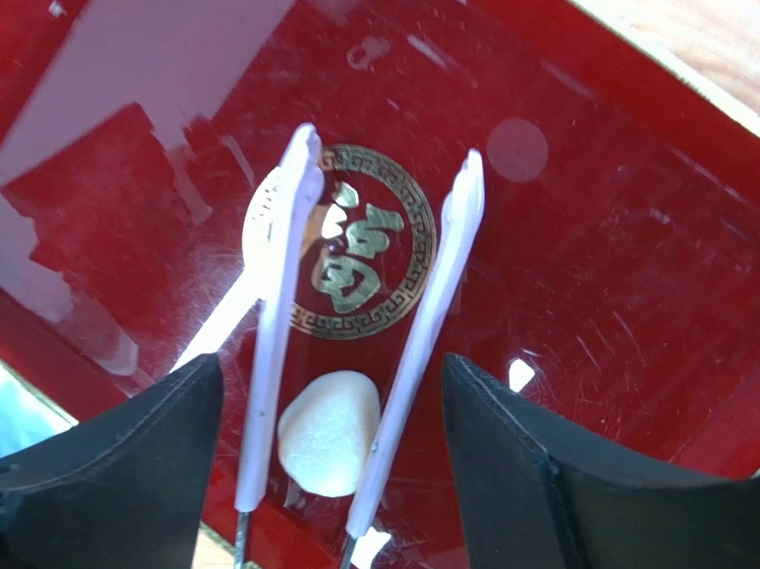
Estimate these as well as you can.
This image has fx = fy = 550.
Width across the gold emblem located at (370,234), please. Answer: roughly 3.7 centimetres
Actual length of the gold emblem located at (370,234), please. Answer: roughly 5.3 centimetres
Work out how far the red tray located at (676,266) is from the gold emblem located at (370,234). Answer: roughly 8.3 centimetres
